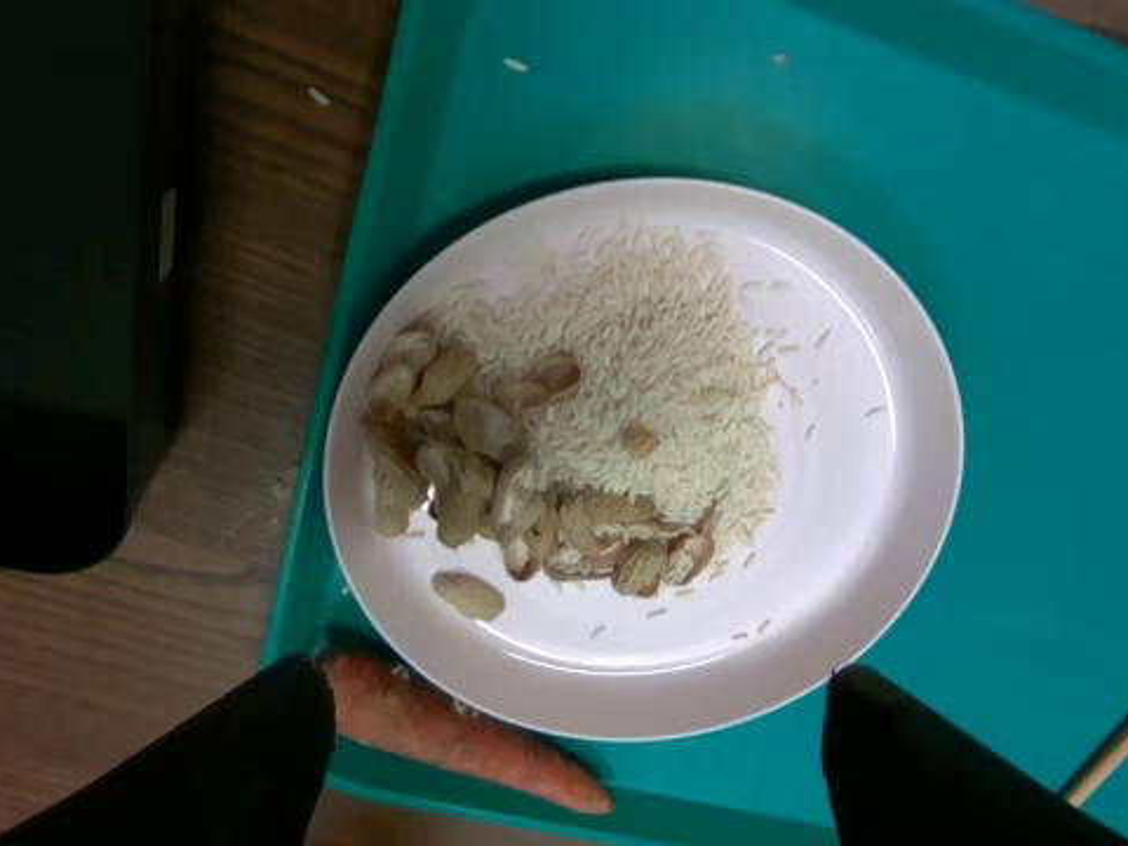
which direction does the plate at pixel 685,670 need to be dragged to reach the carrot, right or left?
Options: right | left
left
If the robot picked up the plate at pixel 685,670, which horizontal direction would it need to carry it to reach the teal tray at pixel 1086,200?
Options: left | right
right
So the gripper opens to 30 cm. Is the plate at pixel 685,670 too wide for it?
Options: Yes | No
No
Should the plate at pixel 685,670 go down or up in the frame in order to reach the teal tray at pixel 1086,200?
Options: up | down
up
